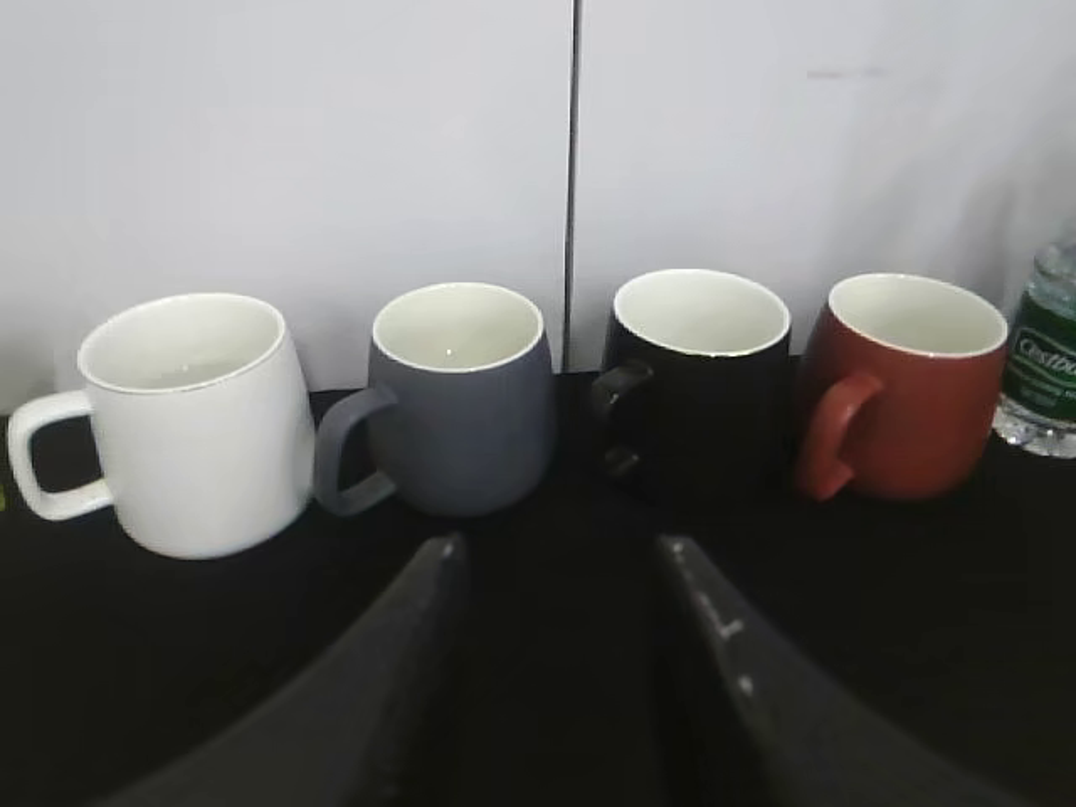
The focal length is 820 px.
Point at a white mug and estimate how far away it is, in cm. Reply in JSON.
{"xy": [195, 404], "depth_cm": 29.8}
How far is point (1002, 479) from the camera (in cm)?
37.2
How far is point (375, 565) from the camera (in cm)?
32.4
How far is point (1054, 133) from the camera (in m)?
0.427
